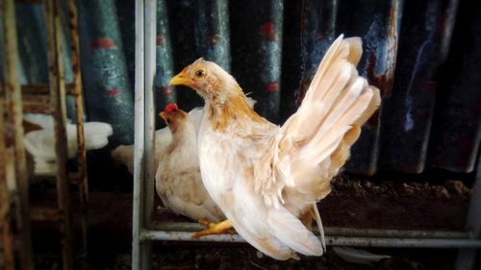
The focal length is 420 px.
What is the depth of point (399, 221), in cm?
79.0
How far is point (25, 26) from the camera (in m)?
0.591
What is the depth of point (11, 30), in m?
0.511
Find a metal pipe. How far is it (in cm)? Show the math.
Pixel: (334, 233)
Opposite edges: (152, 227), (467, 235)
Apparent size = √((467 − 152)² + (235 − 227)²) = 315 px
Actual size ≈ 50.0 cm
Depth = focal length × actual size ÷ apparent size = 420 × 50.0 ÷ 315 = 66.7 cm
